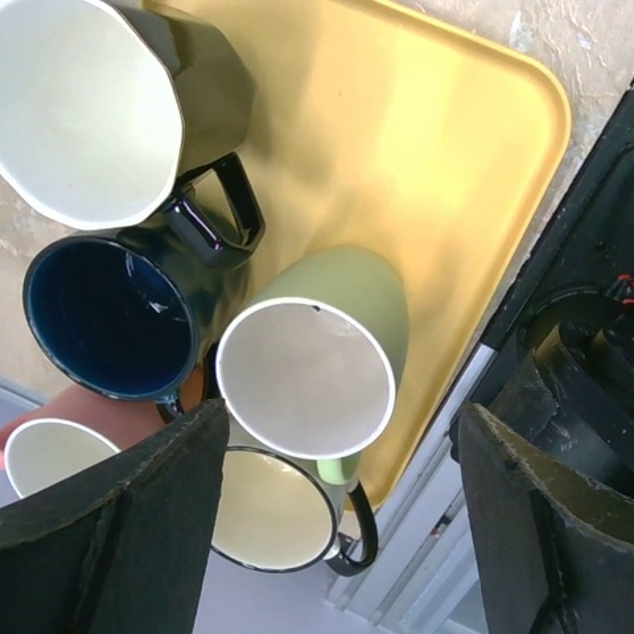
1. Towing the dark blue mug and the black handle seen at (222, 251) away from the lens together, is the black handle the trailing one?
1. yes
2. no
1. yes
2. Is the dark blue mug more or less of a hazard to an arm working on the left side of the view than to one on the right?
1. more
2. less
1. more
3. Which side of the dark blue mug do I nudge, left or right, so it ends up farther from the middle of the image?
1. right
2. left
1. right
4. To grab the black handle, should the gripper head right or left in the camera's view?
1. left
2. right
1. left
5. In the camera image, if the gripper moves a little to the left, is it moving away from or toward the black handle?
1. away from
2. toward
2. toward
